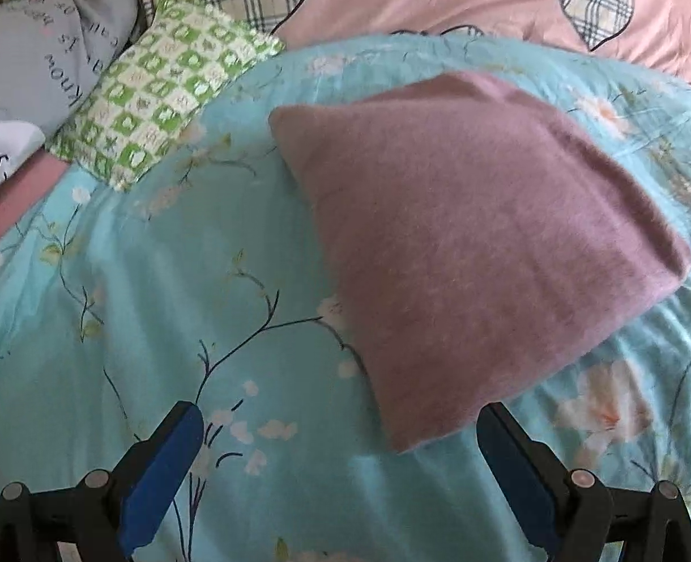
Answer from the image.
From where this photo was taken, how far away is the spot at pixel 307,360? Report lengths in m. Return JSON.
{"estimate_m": 0.168}
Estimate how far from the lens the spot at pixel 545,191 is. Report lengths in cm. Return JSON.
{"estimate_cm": 15.5}
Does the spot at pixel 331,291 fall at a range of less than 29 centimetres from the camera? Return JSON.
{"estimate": true}
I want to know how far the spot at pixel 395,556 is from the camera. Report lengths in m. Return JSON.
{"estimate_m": 0.107}
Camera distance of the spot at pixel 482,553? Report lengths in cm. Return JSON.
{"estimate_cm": 10.1}
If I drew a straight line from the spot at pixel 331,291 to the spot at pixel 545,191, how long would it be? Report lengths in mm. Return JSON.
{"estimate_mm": 129}
